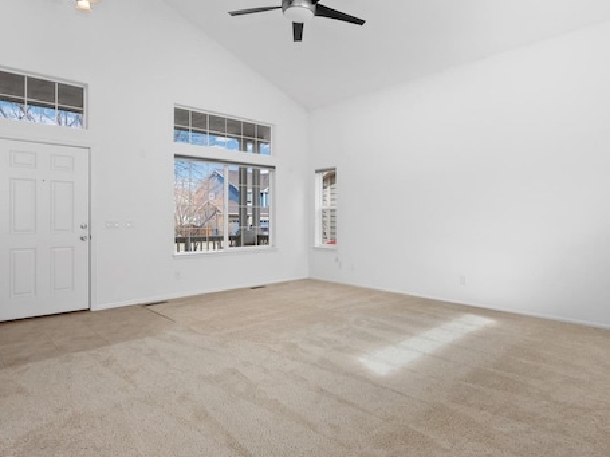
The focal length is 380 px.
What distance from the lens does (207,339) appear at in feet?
12.9

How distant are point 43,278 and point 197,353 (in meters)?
2.75

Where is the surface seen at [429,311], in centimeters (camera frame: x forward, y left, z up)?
(475, -160, -105)

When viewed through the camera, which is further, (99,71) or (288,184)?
(288,184)

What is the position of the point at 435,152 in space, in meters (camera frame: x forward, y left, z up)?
(5.40, -1.92, 1.12)

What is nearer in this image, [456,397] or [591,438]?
[591,438]

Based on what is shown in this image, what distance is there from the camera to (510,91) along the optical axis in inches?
179

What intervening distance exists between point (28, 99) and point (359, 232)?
191 inches

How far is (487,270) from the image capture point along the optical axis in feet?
15.8

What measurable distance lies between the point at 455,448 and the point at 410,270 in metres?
3.96

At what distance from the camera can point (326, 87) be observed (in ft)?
21.6

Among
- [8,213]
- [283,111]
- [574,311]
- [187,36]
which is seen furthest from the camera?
[283,111]

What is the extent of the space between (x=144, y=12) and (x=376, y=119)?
3743mm

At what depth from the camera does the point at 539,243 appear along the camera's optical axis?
431cm

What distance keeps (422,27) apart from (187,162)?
13.2ft

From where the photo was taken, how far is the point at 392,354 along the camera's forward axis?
3.33 m

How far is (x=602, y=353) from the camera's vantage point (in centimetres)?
314

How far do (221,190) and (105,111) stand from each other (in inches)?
79.1

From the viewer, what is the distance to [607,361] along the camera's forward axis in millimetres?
2967

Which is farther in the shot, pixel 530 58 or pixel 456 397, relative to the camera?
pixel 530 58

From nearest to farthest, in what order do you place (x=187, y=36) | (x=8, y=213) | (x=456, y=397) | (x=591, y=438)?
(x=591, y=438), (x=456, y=397), (x=8, y=213), (x=187, y=36)

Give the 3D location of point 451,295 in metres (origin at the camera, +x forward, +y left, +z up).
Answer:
(5.24, -2.08, -0.95)

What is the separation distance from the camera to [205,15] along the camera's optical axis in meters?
5.85
